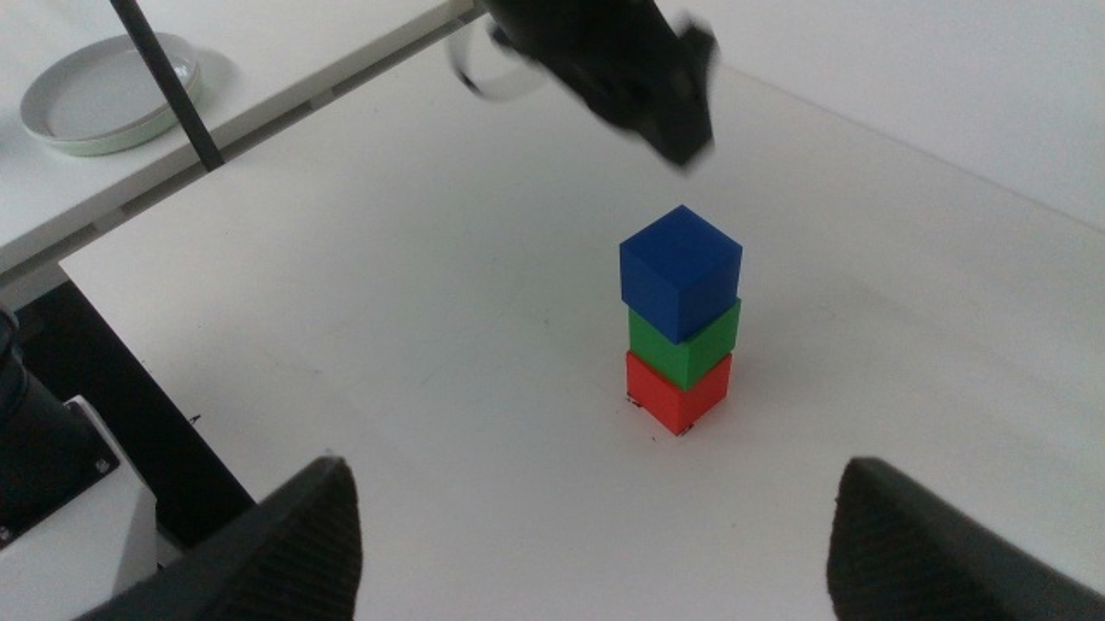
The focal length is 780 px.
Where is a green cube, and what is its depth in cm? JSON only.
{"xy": [684, 359], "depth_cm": 46.4}
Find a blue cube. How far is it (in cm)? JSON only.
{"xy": [681, 257], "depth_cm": 42.8}
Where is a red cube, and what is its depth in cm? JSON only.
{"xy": [677, 406], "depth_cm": 50.4}
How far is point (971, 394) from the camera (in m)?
0.532
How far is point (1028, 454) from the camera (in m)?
0.502
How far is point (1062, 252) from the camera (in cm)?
60.0
